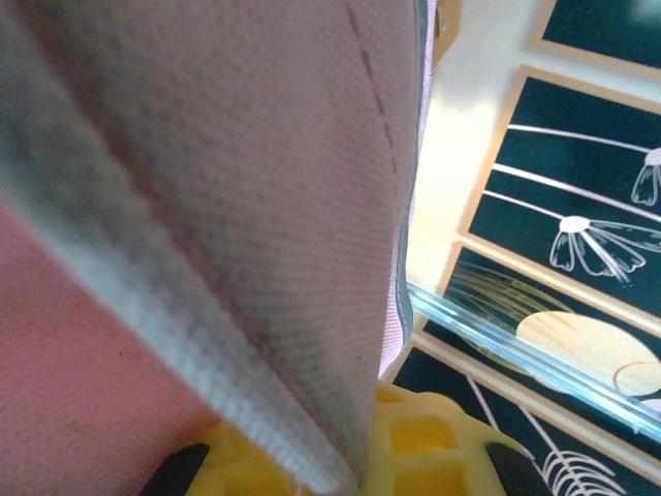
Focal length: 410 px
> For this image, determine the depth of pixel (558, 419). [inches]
32.3
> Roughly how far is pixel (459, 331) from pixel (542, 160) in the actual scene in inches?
19.1
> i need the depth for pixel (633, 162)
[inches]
18.6
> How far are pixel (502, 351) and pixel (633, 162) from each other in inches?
20.6
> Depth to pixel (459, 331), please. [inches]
36.1
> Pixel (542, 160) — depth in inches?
21.2
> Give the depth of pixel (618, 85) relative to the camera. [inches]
16.7
